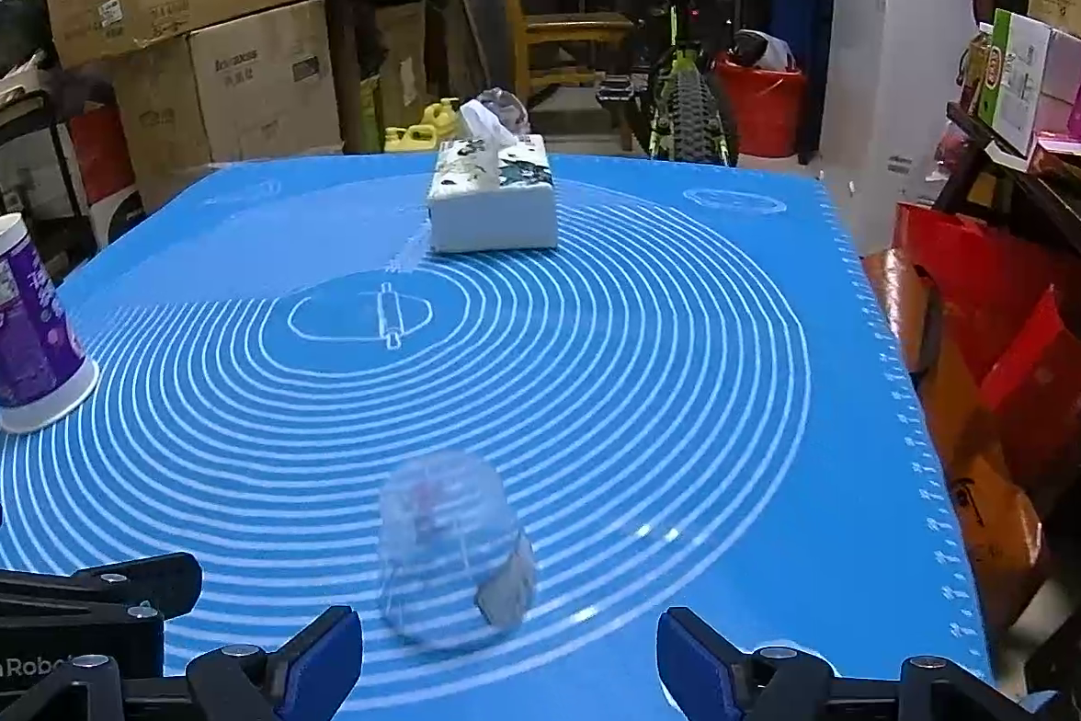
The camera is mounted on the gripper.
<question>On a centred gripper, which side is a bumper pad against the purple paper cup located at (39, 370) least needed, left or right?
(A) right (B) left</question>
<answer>(A) right</answer>
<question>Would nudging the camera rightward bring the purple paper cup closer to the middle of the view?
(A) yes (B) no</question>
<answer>(B) no</answer>
